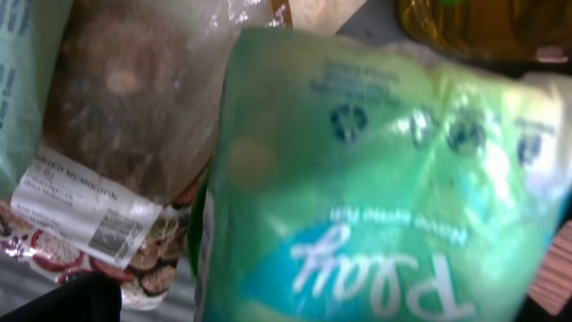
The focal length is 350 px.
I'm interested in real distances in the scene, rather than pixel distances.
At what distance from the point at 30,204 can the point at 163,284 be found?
0.212 ft

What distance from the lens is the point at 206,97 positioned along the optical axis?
0.128 meters

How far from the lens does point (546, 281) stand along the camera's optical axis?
0.711 feet

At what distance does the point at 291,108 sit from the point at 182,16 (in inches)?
3.74

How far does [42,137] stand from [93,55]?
0.033 metres

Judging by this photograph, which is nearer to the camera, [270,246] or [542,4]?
[270,246]

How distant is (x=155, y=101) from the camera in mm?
124

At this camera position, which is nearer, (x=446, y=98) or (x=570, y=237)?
(x=446, y=98)

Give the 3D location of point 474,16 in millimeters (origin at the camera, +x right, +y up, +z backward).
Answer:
(57, 44, -106)

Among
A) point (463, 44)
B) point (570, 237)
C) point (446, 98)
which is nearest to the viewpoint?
point (446, 98)

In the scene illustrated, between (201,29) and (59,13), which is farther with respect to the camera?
(201,29)

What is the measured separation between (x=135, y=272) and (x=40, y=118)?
7.7 cm

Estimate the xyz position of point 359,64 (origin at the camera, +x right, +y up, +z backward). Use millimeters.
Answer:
(10, 13, -46)

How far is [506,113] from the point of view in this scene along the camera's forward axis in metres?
0.046

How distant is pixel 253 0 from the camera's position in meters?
0.124

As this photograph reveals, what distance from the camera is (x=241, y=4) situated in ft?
0.405

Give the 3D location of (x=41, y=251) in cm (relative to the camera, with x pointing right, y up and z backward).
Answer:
(-10.4, -3.8, -14.2)

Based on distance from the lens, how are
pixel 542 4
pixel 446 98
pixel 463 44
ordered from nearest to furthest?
pixel 446 98, pixel 542 4, pixel 463 44

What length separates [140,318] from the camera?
0.182 m

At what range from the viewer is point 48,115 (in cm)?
11.5

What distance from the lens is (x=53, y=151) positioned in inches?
4.66

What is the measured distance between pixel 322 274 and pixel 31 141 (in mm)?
97

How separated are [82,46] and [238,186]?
0.100 metres
